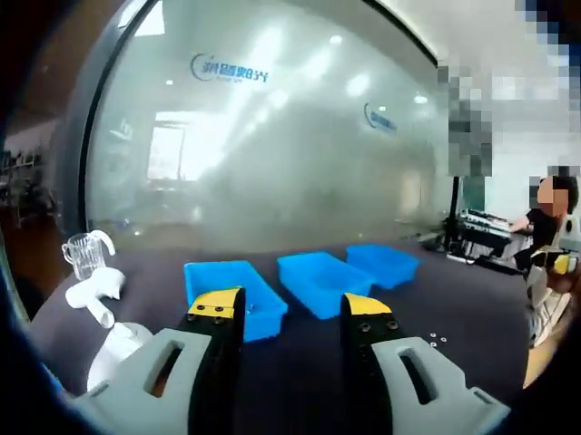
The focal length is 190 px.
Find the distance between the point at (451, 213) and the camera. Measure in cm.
74.5 cm
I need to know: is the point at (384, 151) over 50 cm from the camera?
Yes
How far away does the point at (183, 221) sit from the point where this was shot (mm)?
449 mm
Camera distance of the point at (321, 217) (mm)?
648 mm
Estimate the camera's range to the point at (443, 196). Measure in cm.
117.1 cm
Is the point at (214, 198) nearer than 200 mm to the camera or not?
No
